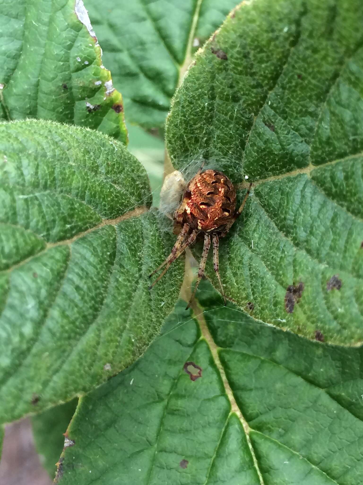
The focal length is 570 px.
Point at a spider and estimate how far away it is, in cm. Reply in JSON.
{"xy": [203, 219], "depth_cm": 7.4}
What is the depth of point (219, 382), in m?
0.075
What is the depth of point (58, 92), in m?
0.070
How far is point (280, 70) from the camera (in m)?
0.057
